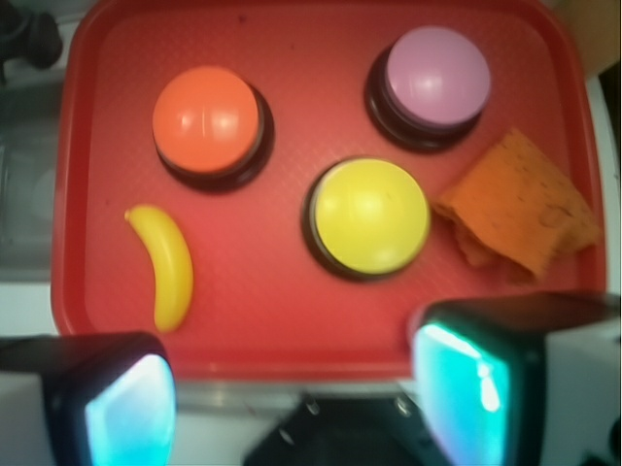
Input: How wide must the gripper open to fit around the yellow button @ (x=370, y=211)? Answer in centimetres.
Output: Somewhere near 8 centimetres.
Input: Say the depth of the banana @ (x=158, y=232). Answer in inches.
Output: Maybe 8 inches.
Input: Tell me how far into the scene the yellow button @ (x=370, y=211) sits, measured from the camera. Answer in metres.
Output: It's about 0.20 metres away.
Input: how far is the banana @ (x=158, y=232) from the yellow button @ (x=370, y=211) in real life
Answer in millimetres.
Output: My estimate is 139 millimetres.
